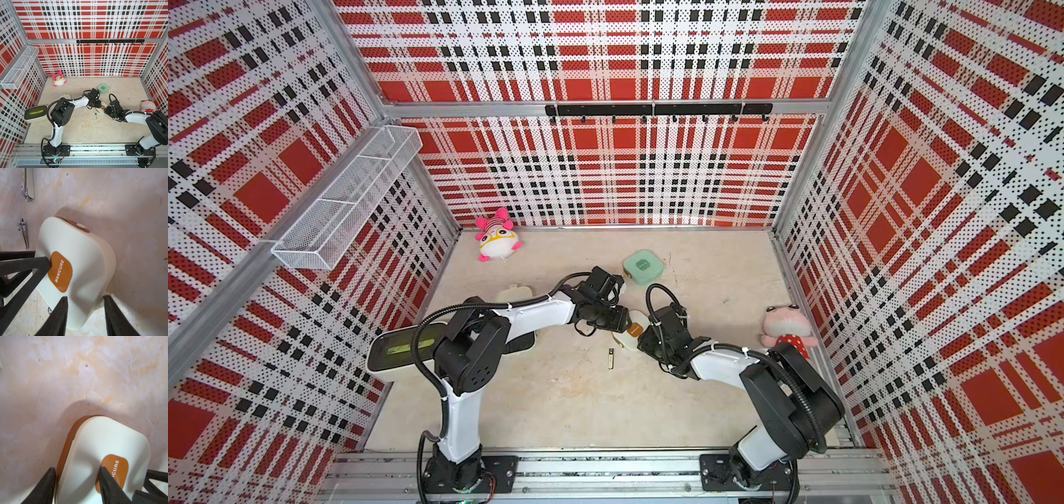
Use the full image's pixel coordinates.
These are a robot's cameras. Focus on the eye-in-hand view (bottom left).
To line the gripper up with the cream case located at column 100, row 437, it needs to move 1 inch to the right.
In the wrist camera frame, the gripper points at the cream case located at column 100, row 437 by going up.
The distance from the camera to the cream case located at column 100, row 437 comes out to 4 inches.
